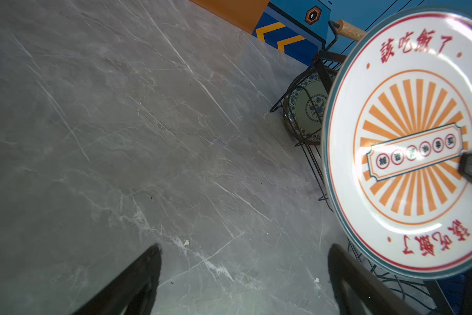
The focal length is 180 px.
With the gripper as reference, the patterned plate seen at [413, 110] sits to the right.
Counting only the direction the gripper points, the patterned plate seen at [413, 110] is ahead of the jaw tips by 2.9 in.
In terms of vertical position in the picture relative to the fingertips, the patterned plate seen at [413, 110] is further up.
